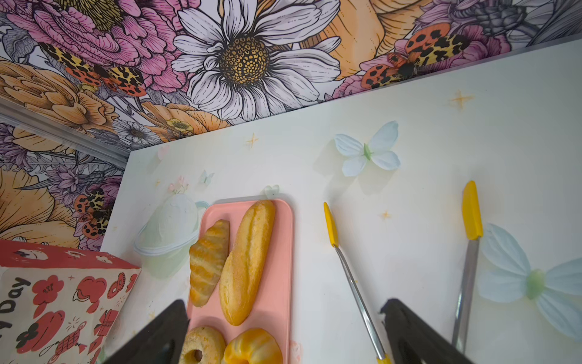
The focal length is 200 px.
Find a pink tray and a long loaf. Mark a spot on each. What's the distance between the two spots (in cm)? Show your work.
Pink tray: pixel (269, 316), depth ≈ 33.5 cm
Long loaf: pixel (241, 274), depth ≈ 33.1 cm
Difference across the image ≈ 8.0 cm
Depth difference = 33.5 - 33.1 = 0.4 cm
Distance = sqrt(difference across the image^2 + depth difference^2) = sqrt(8.0^2 + 0.4^2) = 8.0 cm
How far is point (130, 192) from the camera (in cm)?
64.8
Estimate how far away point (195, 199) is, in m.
0.506
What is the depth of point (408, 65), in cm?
34.3
